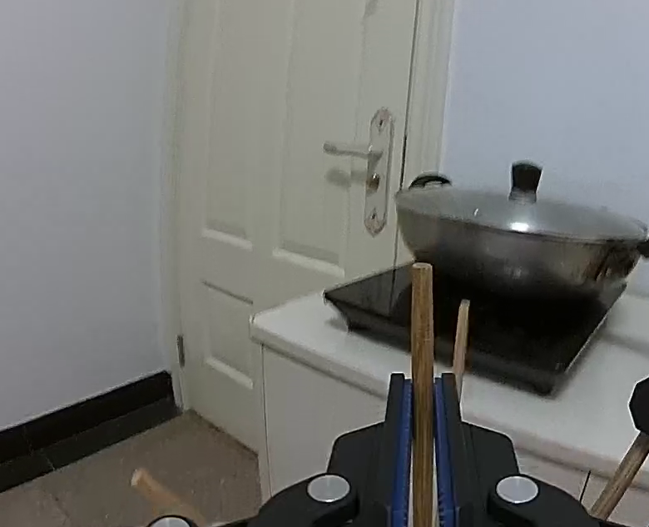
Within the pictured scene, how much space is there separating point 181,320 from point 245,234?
484 mm

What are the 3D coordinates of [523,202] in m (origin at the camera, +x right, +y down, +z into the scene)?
(0.242, -0.076, 0.595)

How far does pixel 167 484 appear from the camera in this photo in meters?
1.347

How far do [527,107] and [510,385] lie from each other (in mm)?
539

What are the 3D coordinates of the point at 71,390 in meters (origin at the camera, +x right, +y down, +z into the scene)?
(-0.838, 0.402, 1.495)

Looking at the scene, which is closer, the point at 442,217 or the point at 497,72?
the point at 442,217

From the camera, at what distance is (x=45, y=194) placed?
4.334 feet

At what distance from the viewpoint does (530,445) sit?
0.382m

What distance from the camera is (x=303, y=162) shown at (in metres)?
1.164

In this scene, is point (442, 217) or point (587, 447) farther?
point (442, 217)

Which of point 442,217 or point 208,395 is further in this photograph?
point 208,395

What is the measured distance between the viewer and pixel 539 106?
2.565 ft

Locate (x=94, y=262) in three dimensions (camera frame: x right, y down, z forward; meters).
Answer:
(-0.719, -0.002, 1.488)

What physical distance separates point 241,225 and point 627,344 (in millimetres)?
1019

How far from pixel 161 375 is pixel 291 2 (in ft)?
4.226

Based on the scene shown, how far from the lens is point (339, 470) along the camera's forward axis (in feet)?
0.288

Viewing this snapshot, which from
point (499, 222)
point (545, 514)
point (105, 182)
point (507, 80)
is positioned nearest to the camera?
point (545, 514)

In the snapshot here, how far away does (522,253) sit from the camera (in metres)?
0.482

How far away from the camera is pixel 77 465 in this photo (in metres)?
1.380

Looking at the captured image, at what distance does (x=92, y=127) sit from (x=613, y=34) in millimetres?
1345

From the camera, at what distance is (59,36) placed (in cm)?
121.8

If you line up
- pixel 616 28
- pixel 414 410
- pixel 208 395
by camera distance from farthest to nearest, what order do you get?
pixel 208 395 > pixel 616 28 > pixel 414 410

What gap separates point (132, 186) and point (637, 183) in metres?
1.380
